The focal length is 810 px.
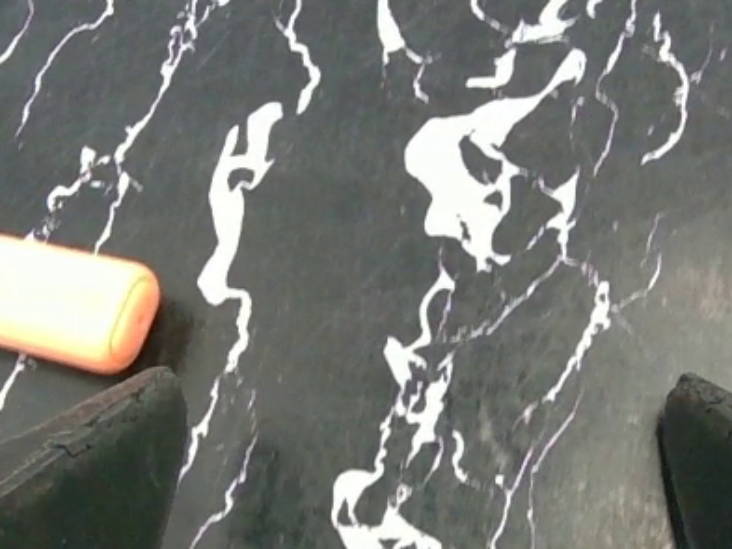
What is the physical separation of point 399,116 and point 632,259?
0.211 ft

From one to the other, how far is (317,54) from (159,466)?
0.111m

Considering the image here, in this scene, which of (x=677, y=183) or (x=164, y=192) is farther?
(x=164, y=192)

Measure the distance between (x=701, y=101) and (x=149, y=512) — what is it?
5.52 inches

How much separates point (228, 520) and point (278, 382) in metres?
0.029

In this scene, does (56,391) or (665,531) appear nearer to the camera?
(665,531)

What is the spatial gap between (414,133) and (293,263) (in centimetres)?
4.1

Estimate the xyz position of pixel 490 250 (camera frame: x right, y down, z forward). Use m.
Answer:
(0.027, -0.005, 0.172)

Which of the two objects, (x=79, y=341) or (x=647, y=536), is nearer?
(x=647, y=536)

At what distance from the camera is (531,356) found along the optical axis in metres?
0.160

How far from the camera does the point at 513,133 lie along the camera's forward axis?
0.182 m

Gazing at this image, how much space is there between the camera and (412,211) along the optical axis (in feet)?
0.589

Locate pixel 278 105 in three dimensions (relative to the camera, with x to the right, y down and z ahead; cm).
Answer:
(-2.1, -4.1, 20.0)

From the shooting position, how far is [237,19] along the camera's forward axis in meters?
0.214

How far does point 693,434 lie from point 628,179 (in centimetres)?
6.3

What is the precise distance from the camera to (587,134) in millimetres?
177

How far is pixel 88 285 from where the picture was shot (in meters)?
0.172

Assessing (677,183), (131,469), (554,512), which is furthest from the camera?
(677,183)

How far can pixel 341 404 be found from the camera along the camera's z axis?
16.5 centimetres

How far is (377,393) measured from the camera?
16.4cm

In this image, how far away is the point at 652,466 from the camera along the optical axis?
146 mm

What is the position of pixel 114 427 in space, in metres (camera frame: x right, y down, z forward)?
(-0.036, 0.022, 0.120)

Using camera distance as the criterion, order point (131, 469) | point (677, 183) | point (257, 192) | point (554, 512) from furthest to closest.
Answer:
point (257, 192) > point (677, 183) > point (554, 512) > point (131, 469)
